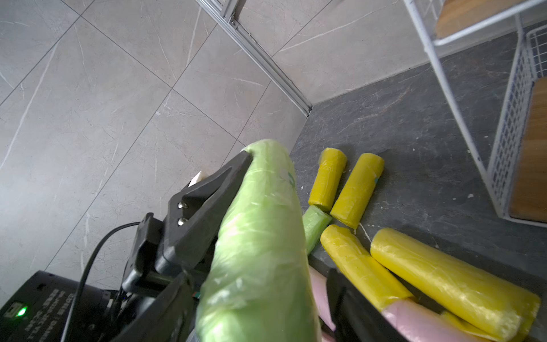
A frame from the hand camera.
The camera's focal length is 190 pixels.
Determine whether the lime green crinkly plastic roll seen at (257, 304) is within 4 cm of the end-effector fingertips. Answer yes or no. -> yes
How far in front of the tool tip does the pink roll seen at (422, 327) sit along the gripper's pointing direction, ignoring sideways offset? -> 4.8 cm
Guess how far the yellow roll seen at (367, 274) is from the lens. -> 26.6 cm
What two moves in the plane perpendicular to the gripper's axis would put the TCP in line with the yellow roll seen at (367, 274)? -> 14.3 cm right; 15.1 cm down
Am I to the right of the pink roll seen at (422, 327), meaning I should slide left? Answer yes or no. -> no
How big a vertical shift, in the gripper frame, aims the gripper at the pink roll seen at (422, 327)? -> 13.3 cm down
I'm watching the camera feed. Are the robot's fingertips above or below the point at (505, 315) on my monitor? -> above
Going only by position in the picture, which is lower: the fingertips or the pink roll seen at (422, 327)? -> the pink roll seen at (422, 327)
